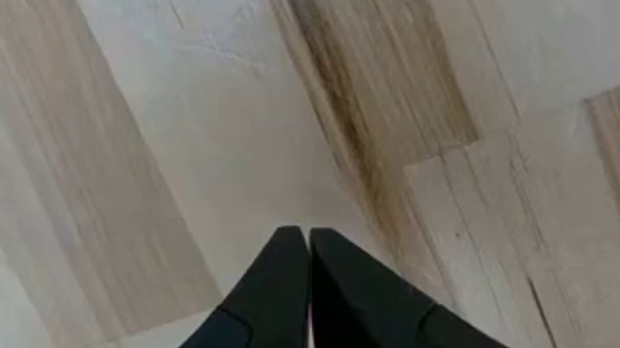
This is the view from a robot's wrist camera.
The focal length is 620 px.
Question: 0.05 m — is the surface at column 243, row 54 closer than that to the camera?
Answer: no

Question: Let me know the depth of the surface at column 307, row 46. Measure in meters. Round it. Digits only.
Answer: 0.11

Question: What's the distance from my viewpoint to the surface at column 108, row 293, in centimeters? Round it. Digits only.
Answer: 13

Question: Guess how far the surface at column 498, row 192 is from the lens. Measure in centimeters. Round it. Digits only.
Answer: 11

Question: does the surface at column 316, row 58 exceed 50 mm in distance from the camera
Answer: yes

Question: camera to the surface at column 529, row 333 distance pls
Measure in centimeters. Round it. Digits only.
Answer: 12

